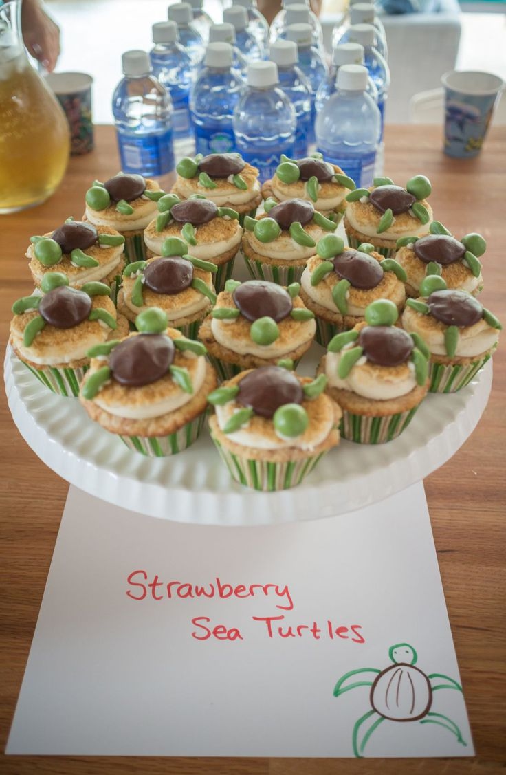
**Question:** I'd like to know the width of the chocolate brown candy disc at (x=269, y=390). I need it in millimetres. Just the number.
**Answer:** 32

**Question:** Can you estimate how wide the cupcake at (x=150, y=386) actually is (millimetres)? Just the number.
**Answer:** 70

